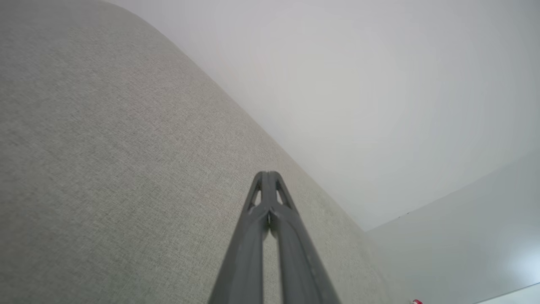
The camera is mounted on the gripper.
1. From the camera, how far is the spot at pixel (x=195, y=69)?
approximately 16 inches
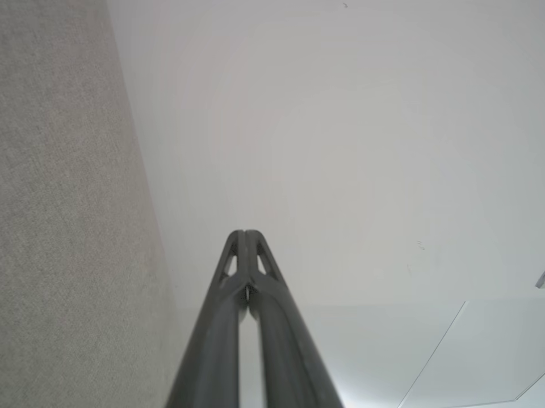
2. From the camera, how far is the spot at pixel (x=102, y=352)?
approximately 10 inches
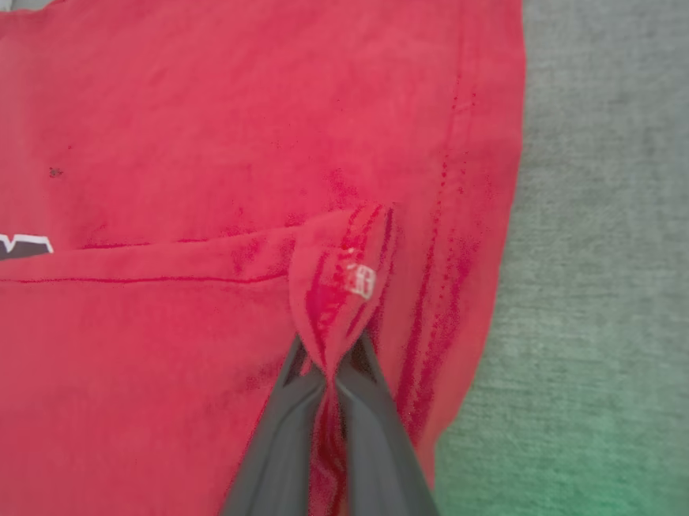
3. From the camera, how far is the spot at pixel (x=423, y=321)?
approximately 4 inches
